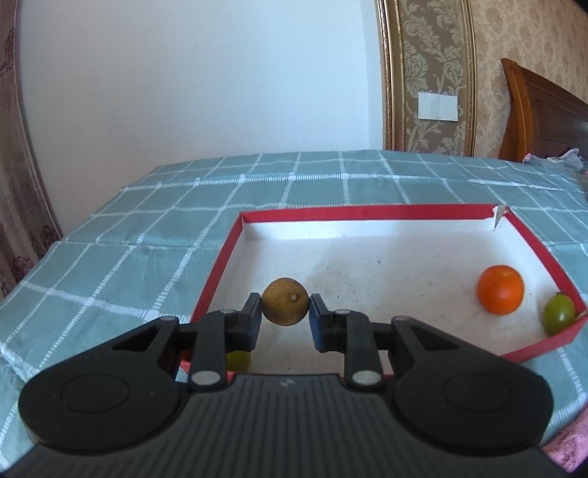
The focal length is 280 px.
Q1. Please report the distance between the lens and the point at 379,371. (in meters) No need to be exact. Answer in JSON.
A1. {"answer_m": 0.06}

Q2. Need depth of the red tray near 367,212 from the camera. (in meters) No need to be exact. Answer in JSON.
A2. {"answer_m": 0.28}

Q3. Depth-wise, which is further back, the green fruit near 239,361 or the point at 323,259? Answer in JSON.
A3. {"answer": "point at 323,259"}

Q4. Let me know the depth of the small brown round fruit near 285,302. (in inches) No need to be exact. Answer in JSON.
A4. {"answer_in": 5}

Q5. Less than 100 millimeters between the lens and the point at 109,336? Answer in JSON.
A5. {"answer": false}

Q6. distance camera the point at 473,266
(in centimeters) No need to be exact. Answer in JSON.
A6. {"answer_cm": 22}

